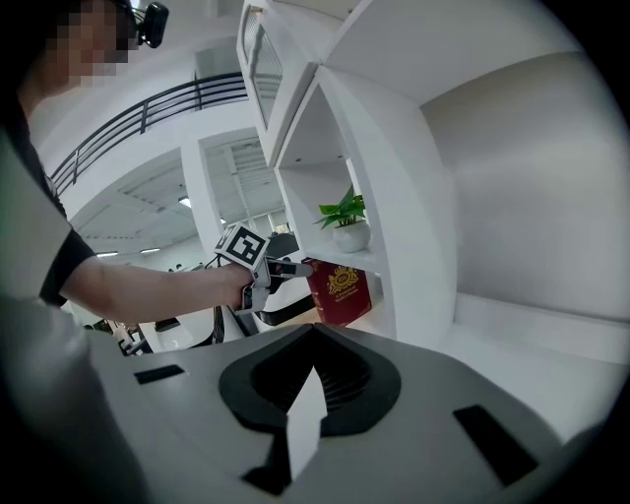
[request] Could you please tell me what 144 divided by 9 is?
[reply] It is 16.
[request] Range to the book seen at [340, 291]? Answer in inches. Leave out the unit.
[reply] 15.4
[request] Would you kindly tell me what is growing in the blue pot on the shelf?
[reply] The pot is actually white, and it holds a green leafy plant.
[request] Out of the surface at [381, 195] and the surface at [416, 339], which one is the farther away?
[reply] surface at [416, 339]
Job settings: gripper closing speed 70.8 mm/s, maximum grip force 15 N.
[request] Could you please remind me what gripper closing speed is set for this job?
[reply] The gripper closing speed is set to 70.8 mm/s.
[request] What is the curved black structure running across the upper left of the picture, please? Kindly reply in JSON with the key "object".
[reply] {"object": "railing"}
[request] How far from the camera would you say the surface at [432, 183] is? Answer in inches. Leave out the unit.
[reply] 7.2
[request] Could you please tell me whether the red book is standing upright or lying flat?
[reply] The red book is standing upright.
